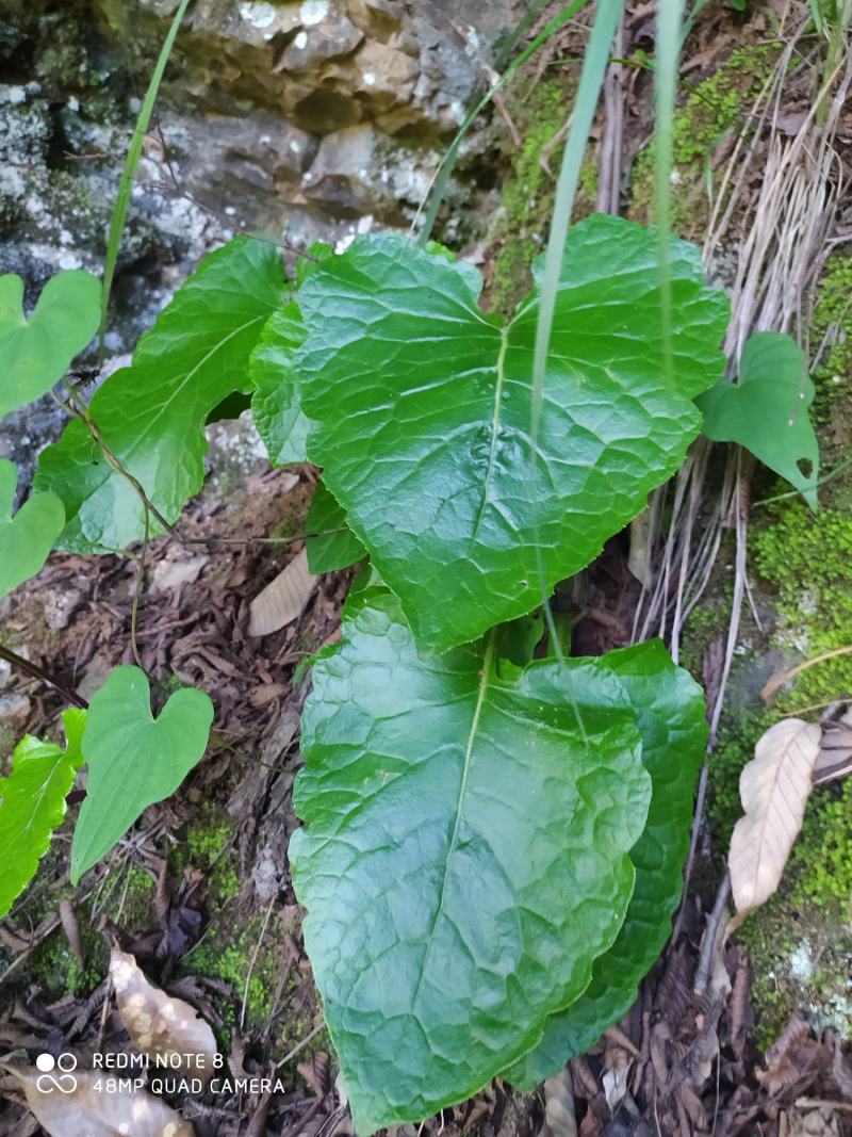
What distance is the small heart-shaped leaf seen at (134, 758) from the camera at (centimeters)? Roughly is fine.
34
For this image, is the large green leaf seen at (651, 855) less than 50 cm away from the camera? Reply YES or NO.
YES
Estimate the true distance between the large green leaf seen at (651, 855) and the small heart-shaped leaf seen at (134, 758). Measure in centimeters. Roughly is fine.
19
